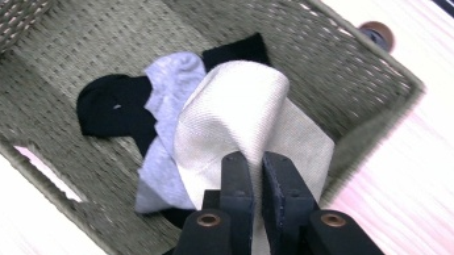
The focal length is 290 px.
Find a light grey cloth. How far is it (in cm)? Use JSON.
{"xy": [175, 72], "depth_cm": 31.9}
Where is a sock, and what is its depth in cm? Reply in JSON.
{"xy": [246, 49], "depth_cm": 33.3}
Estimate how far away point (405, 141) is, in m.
0.333
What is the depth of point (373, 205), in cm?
32.7
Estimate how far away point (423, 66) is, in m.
0.340
